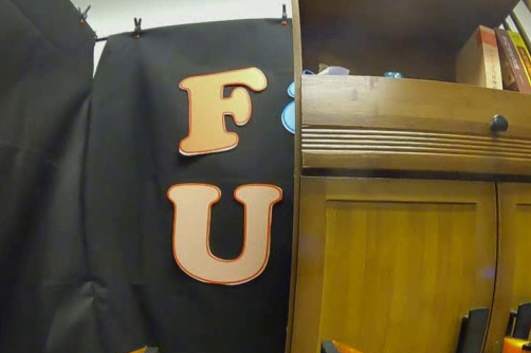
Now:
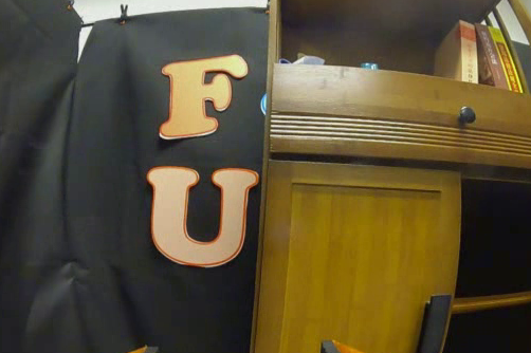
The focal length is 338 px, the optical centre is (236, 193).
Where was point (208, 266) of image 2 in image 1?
[232, 284]
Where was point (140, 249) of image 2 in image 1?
[161, 268]
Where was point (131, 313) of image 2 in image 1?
[154, 332]
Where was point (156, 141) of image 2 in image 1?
[175, 157]
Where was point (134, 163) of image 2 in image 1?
[154, 180]
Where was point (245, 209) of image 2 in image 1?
[270, 226]
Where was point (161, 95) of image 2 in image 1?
[179, 110]
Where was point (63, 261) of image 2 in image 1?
[83, 280]
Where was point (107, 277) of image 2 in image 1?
[128, 295]
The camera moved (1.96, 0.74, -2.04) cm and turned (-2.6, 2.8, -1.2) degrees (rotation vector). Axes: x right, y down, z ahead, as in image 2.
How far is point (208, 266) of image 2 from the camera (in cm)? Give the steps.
Same point in image 1: (232, 284)
Lens distortion: too large to triangulate
Depth by eye ≈ 100.2 cm
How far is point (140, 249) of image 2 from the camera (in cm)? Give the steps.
Same point in image 1: (161, 268)
Lens distortion: too large to triangulate
Depth by eye ≈ 103.0 cm
